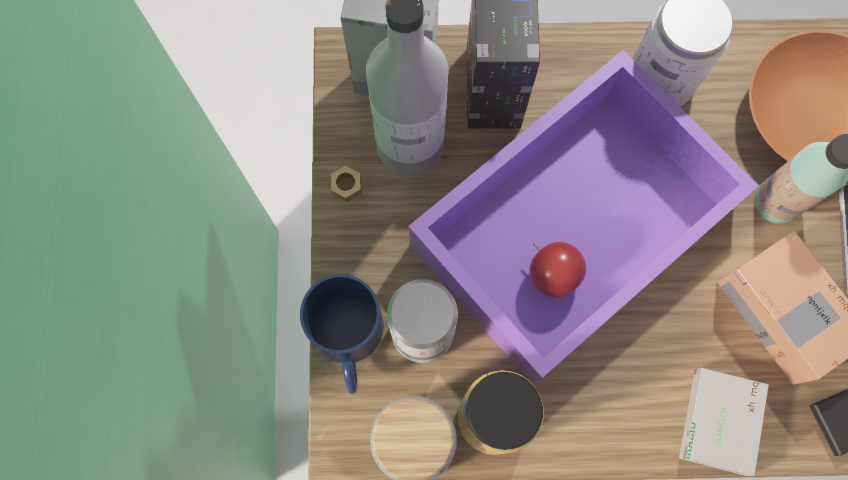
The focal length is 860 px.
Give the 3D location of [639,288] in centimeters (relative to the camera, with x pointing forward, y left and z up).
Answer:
(85.5, -21.4, -4.8)

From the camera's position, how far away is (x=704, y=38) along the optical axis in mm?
853

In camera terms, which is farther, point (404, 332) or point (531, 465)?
point (531, 465)

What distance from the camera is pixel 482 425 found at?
0.767 metres

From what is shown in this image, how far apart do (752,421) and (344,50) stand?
23.61 inches

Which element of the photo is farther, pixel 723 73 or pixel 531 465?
pixel 723 73

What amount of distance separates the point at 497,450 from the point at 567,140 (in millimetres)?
370

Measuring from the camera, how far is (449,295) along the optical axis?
0.807 m

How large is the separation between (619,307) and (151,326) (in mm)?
533

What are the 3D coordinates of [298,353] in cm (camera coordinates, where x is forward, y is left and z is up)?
(185.5, 27.0, -24.4)

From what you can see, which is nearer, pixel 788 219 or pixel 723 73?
pixel 788 219

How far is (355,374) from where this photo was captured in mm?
884

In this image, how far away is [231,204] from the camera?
1.444 meters

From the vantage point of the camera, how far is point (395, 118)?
809 millimetres

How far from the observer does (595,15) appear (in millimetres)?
2056

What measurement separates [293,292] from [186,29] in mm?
693

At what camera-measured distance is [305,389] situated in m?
1.836
